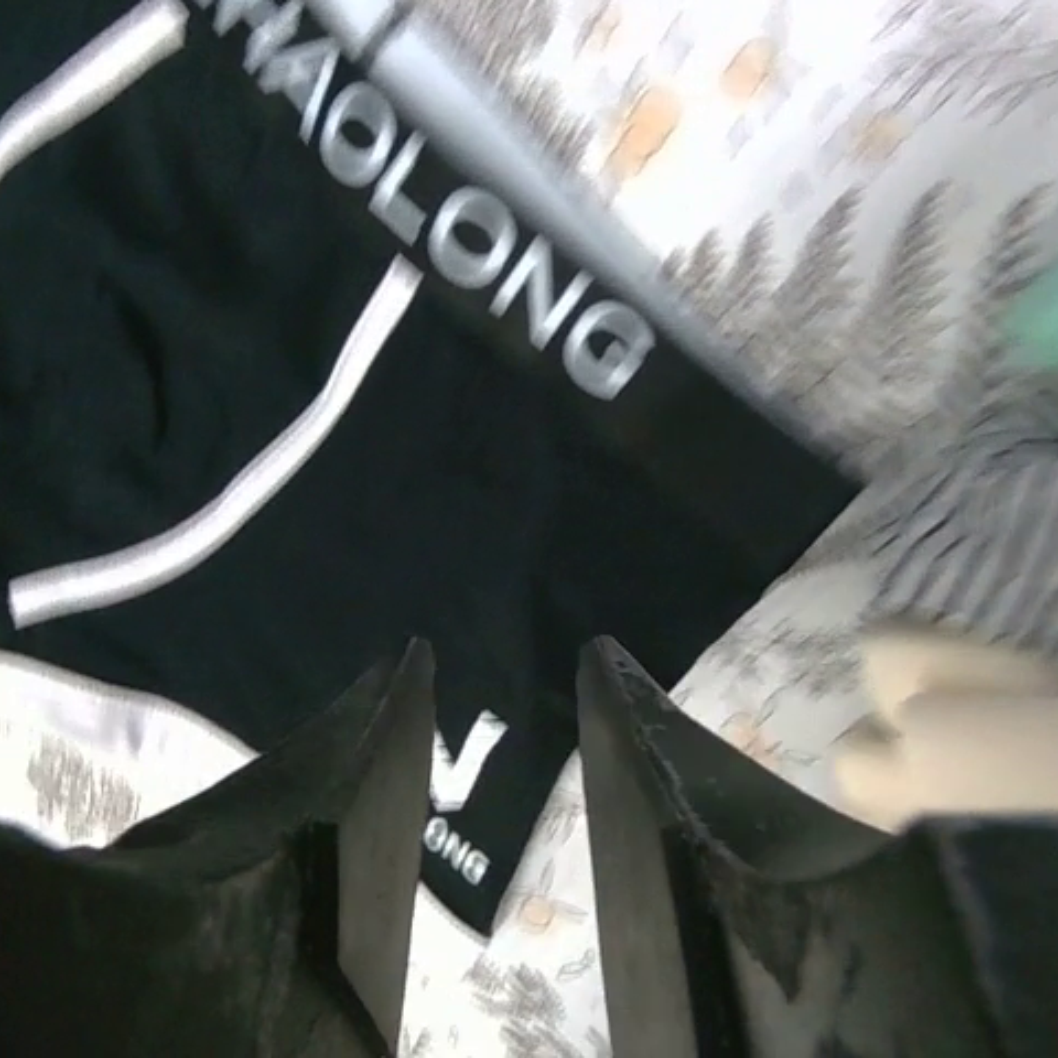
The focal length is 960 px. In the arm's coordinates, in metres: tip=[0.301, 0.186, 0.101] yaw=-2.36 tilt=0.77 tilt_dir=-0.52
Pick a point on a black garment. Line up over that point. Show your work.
Black garment: at (549, 497)
Going straight down, the gripper lands at: (601, 565)
Error right in the image ≈ -0.013 m
Error up in the image ≈ 0.017 m
Image right, in the arm's axes = (cos(yaw), sin(yaw)) = (cos(-2.36), sin(-2.36)) = (-0.710, -0.704)
Image up, in the arm's axes = (-sin(yaw), cos(yaw)) = (0.704, -0.710)
Move = error right · image right + error up · image up = -0.013 · (-0.710, -0.704) + 0.017 · (0.704, -0.710) = (0.021, -0.003) m
Goal = tip + move = (0.301, 0.186) + (0.021, -0.003) = (0.322, 0.183) m
Length of the move = √(0.021² + (-0.003)²) = 0.021 m
Lined up before moving (within 0.02 m)? 0.021 ≥ 0.02, so no
